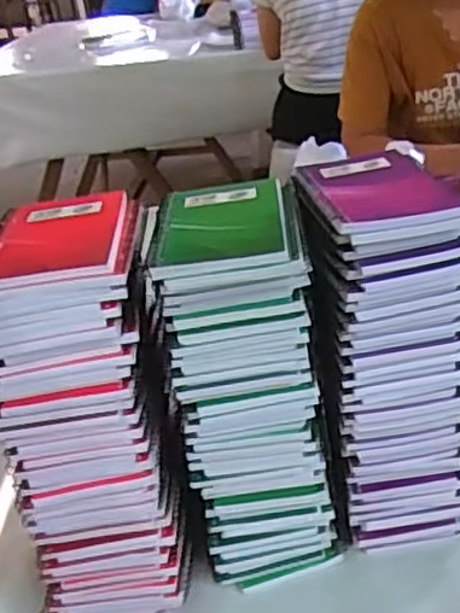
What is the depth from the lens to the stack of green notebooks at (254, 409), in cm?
55.2
